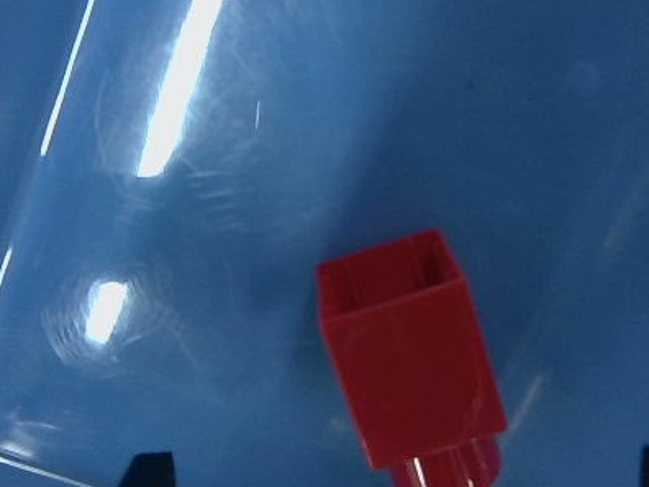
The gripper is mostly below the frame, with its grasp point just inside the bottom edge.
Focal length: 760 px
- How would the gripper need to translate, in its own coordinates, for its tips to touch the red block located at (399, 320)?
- 0.001 m to the left, 0.032 m up and 0.003 m back in the gripper frame.
